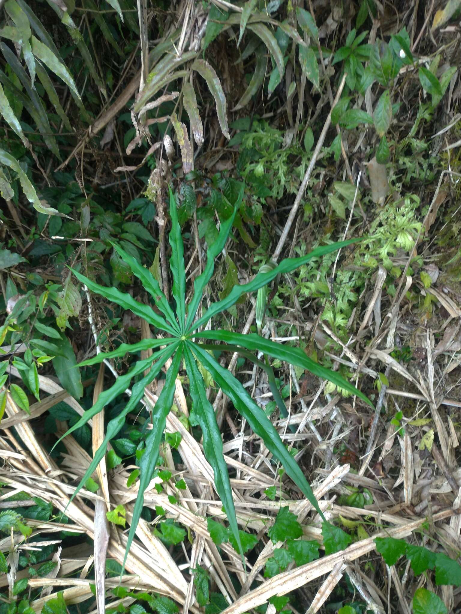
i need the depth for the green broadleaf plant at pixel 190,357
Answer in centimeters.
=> Its depth is about 63 cm.
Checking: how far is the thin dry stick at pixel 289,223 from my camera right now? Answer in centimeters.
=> It's 87 cm away.
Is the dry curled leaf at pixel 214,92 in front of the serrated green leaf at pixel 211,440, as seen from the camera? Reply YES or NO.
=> NO.
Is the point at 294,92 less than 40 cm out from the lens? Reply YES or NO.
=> NO.
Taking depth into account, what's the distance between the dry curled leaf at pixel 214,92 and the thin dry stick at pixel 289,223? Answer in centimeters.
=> About 25 cm apart.
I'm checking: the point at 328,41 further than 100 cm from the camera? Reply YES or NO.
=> NO.
